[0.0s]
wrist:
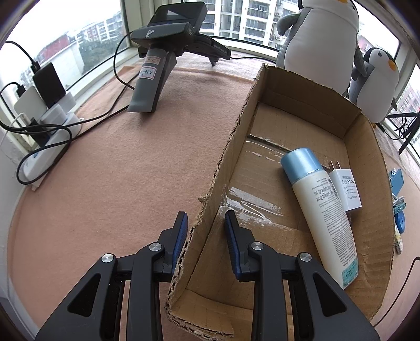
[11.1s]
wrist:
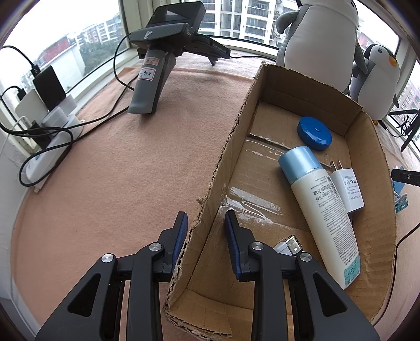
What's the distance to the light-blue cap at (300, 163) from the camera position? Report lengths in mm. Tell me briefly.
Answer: Depth: 123 millimetres.
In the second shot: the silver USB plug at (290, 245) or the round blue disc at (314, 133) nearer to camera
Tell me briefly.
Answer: The silver USB plug, I think.
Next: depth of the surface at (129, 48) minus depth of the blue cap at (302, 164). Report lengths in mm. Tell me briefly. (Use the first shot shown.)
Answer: About 176 millimetres.
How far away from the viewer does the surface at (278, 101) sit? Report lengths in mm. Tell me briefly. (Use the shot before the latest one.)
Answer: About 193 millimetres.
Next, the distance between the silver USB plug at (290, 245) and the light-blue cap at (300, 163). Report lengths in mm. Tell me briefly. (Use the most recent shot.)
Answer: My estimate is 70 millimetres.
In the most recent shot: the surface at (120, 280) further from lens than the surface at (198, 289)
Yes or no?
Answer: no
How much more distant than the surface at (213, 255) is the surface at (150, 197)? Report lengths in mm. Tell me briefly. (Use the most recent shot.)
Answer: That's about 28 millimetres.
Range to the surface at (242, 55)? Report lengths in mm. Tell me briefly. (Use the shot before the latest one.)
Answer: 316 millimetres or so.
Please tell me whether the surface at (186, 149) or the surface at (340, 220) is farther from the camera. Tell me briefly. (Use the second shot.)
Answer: The surface at (186, 149) is deeper.
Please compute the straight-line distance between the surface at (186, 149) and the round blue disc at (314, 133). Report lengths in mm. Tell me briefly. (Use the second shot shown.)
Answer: It comes to 150 millimetres.
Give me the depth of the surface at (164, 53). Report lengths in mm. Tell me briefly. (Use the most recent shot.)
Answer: I'd say 162 millimetres.
